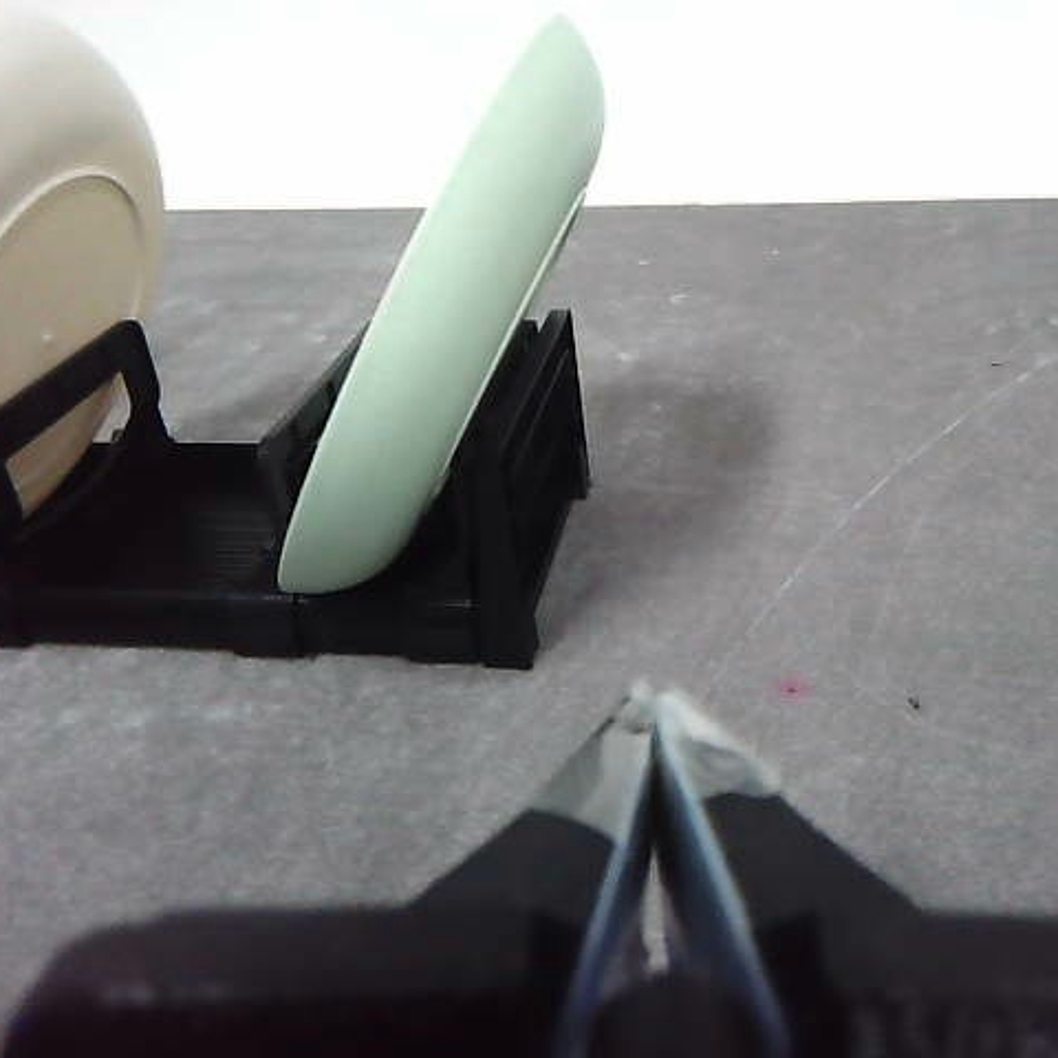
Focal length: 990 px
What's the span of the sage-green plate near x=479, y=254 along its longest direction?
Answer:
17.2cm
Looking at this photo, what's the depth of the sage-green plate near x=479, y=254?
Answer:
23.8cm
